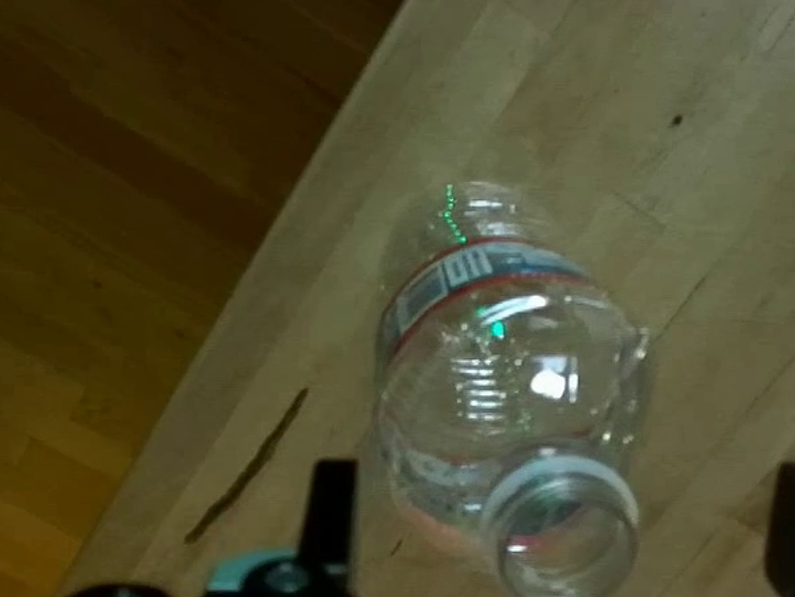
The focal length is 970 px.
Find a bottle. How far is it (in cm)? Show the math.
Position in the image: (508, 344)
Opposite edges: (376, 387), (641, 401)
Apparent span = √((641 − 376)² + (401 − 387)²) = 265 px
Actual span ≈ 5.7 cm
Distance = focal length × actual span ÷ apparent span = 970 × 5.7 ÷ 265 = 20.9 cm
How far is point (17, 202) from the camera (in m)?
1.263
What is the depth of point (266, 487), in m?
0.379
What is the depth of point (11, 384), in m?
1.362
